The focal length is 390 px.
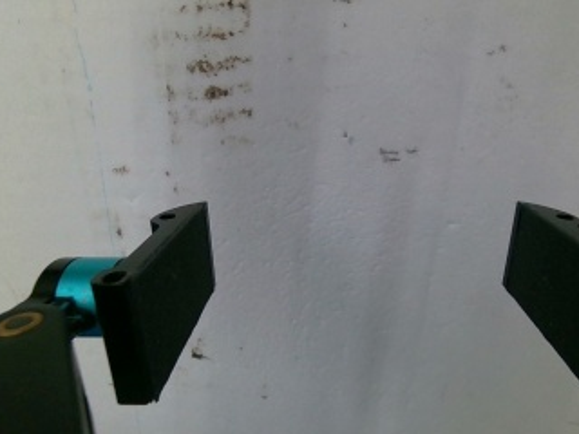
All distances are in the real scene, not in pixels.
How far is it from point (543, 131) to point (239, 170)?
131mm

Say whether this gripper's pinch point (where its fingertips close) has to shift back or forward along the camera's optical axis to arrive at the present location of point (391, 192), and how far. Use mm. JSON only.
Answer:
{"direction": "forward", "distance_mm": 60}

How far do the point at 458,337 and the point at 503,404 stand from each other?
0.04 metres

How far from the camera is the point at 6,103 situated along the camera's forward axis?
0.20m

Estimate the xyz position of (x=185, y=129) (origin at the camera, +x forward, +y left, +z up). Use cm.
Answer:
(18.2, 4.7, 4.0)

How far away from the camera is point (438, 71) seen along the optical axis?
0.15m

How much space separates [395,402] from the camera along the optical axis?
0.20 m

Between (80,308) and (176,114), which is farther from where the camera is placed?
(176,114)

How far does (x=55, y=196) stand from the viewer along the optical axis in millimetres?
203

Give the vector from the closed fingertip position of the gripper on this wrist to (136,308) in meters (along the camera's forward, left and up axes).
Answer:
(-0.040, 0.047, -0.010)

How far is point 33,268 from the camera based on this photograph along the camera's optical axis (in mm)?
217

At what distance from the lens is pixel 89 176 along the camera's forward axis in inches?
7.75

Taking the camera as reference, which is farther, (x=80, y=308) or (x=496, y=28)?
(x=496, y=28)

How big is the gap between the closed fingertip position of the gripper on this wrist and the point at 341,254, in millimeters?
72

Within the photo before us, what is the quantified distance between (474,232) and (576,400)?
101 mm

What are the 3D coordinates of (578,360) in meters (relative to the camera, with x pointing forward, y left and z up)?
(0.074, -0.058, -0.029)

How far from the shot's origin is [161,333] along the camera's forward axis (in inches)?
3.13

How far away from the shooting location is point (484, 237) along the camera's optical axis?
16.8cm

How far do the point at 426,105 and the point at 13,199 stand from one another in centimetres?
20.5

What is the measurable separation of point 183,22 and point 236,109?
42mm

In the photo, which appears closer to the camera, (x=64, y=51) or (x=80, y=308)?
(x=80, y=308)

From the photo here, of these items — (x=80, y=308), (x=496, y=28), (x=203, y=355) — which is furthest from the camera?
(x=203, y=355)

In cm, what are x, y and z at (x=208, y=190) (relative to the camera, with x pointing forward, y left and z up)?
(18.7, 3.7, 1.2)

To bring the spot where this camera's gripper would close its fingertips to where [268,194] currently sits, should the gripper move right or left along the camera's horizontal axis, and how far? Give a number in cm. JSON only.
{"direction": "left", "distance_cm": 3.0}

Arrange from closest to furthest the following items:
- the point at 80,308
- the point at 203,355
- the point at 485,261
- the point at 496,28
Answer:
1. the point at 80,308
2. the point at 496,28
3. the point at 485,261
4. the point at 203,355

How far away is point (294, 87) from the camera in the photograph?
168 mm

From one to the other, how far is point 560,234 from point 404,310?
0.11 m
